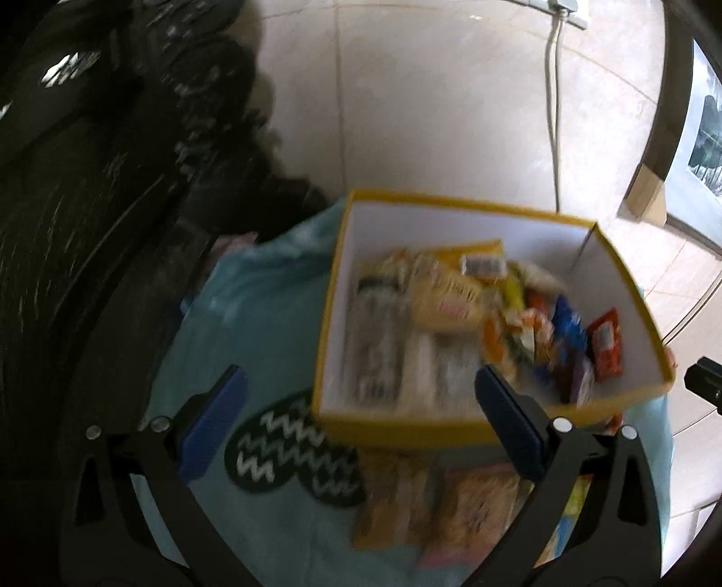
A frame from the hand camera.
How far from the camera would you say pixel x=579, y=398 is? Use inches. 7.6 in
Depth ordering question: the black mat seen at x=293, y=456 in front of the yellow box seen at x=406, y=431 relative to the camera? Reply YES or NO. NO
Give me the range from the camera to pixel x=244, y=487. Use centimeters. 19.1 cm
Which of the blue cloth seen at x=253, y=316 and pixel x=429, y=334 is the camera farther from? The blue cloth seen at x=253, y=316
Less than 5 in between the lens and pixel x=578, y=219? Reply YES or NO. NO
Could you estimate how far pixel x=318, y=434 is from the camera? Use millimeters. 229 mm
